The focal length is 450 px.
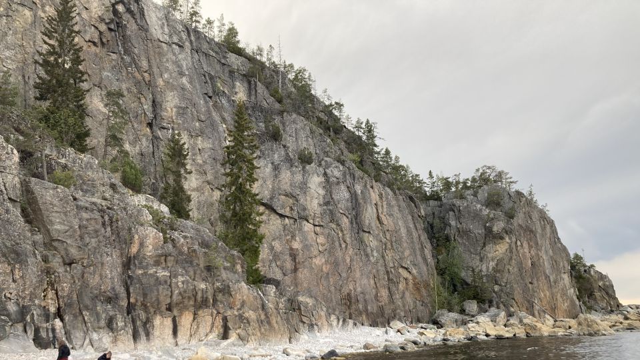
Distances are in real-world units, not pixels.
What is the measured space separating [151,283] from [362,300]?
1345 inches

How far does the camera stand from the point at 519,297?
3044 inches

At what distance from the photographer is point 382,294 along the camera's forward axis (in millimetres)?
61969

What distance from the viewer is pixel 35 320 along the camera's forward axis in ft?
75.1

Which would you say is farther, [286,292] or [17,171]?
[286,292]

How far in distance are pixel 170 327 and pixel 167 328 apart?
20cm

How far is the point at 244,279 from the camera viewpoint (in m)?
38.1

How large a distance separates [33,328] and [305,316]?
25733mm

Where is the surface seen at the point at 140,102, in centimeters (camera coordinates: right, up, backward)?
(-2208, 955, -5525)

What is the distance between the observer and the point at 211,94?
210 feet

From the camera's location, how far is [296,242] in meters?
56.4

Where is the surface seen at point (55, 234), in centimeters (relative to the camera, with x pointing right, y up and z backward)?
(-1570, -322, -2664)

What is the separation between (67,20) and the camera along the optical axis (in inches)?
1886

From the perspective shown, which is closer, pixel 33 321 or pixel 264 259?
pixel 33 321

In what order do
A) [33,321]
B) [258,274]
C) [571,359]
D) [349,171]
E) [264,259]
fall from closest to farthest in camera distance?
[33,321]
[571,359]
[258,274]
[264,259]
[349,171]

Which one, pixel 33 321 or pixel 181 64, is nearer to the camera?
pixel 33 321

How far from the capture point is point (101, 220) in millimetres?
29406

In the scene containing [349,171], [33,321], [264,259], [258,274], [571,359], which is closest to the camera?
[33,321]

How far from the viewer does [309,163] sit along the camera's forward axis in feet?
212

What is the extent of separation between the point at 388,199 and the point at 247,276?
36.4m

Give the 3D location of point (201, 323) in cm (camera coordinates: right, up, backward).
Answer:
(-821, -986, -3100)

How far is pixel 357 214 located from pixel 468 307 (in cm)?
2462

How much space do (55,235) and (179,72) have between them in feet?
125
